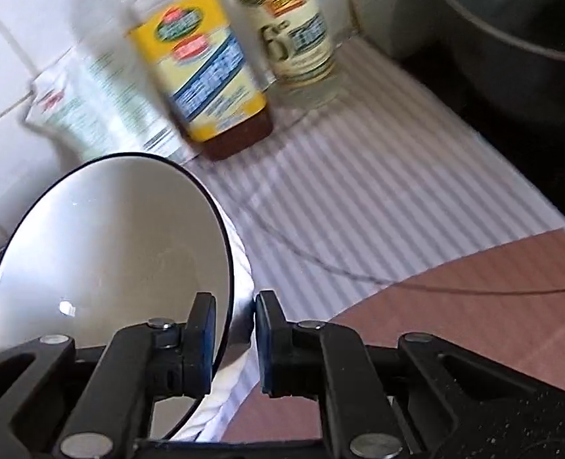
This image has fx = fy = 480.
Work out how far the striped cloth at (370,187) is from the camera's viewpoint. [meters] Approximately 0.391 meters.
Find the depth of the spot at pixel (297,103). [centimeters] Approximately 44.9 centimeters.
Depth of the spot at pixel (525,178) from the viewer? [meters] Approximately 0.347 meters.
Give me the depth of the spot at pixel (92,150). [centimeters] Approximately 40.7 centimeters.
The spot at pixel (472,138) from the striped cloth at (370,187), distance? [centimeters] Approximately 9.8 centimeters.
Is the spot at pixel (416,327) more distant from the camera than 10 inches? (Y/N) Y.
